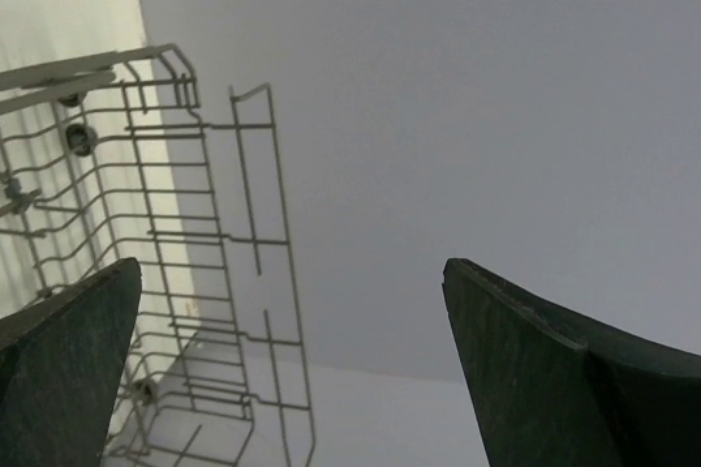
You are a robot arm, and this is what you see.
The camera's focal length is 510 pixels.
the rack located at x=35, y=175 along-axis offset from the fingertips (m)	0.257
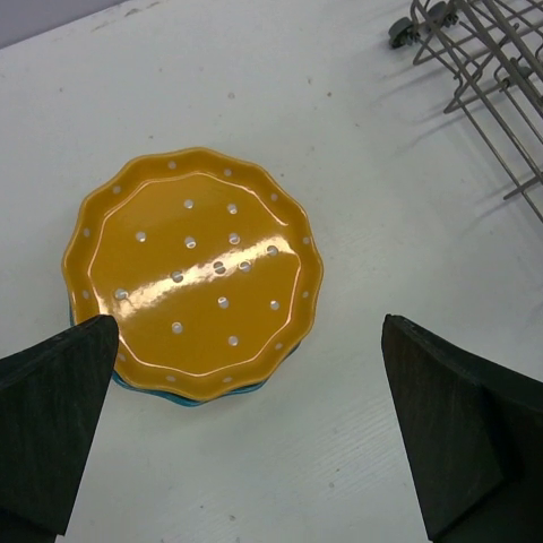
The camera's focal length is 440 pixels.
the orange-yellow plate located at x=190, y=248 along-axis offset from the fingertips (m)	0.156
